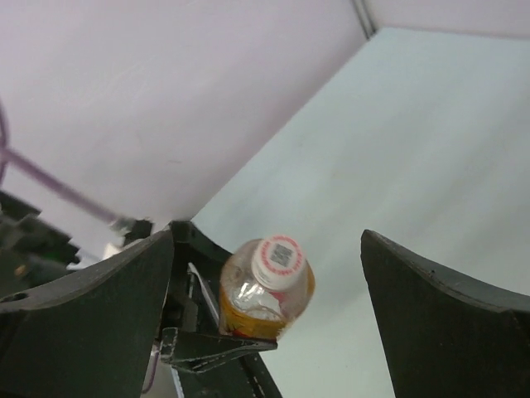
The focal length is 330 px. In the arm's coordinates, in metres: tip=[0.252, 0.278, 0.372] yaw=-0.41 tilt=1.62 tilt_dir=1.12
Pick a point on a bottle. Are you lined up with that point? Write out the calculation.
Bottle: pixel (267, 278)
Where the gripper would land if it went straight down: (432, 391)
Gap right in the picture ≈ -0.029 m
Gap up in the picture ≈ 0.009 m
Picture right, in the arm's axes = (cos(yaw), sin(yaw)) = (cos(-0.41), sin(-0.41)) = (0.917, -0.399)
Picture up, in the arm's axes = (-sin(yaw), cos(yaw)) = (0.399, 0.917)
Move = gap right × picture right + gap up × picture up = -0.029 × (0.917, -0.399) + 0.009 × (0.399, 0.917) = (-0.023, 0.020) m
Target = tip + move = (0.252, 0.278) + (-0.023, 0.020) = (0.229, 0.298) m
Length of the move = √((-0.023)² + 0.020²) = 0.030 m
Lined up (within 0.02 m)? 0.030 ≥ 0.02, so no
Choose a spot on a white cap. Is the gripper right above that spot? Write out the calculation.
White cap: pixel (278, 259)
Where the gripper would land if it went straight down: (432, 391)
Gap right in the picture ≈ -0.018 m
Gap up in the picture ≈ 0.016 m
Picture right, in the arm's axes = (cos(yaw), sin(yaw)) = (cos(-0.41), sin(-0.41)) = (0.917, -0.399)
Picture up, in the arm's axes = (-sin(yaw), cos(yaw)) = (0.399, 0.917)
Move = gap right × picture right + gap up × picture up = -0.018 × (0.917, -0.399) + 0.016 × (0.399, 0.917) = (-0.010, 0.022) m
Target = tip + move = (0.252, 0.278) + (-0.010, 0.022) = (0.242, 0.300) m
Length of the move = √((-0.010)² + 0.022²) = 0.024 m
Lined up (within 0.02 m)? 0.024 ≥ 0.02, so no
